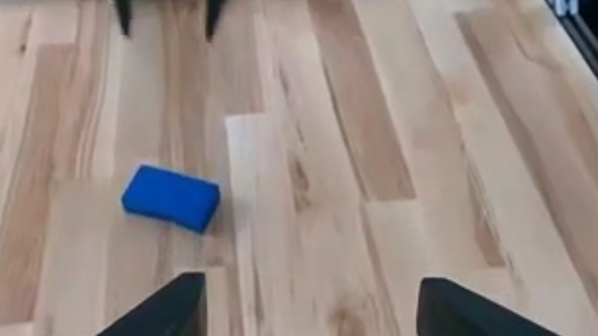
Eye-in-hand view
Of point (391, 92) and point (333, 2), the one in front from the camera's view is point (391, 92).
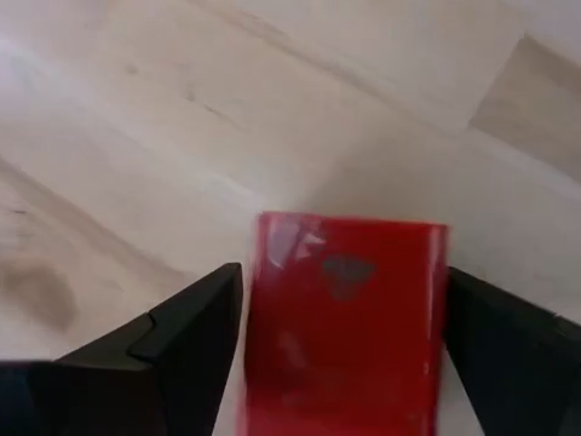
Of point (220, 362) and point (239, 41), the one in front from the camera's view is point (220, 362).
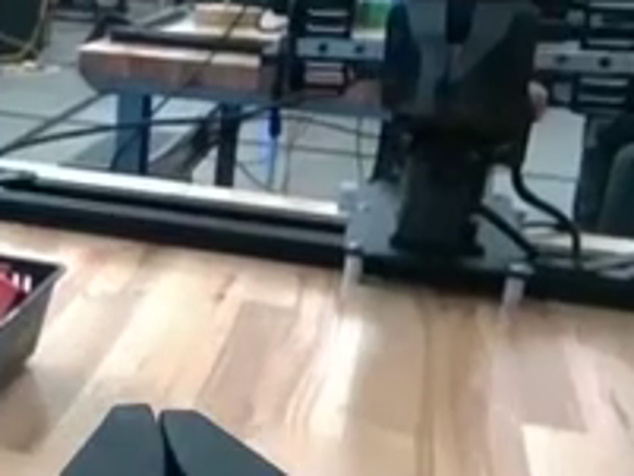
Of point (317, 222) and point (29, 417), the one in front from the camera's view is point (29, 417).
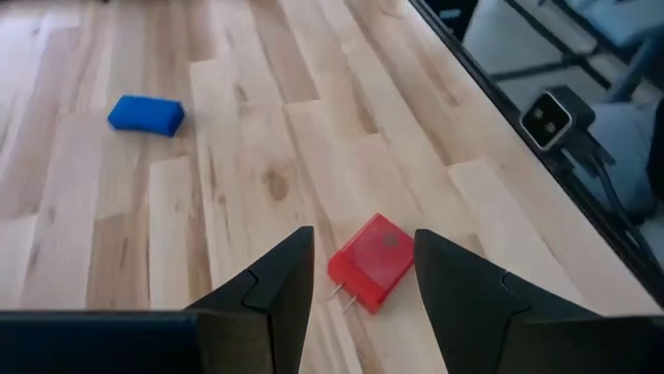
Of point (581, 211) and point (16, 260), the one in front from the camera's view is point (16, 260).
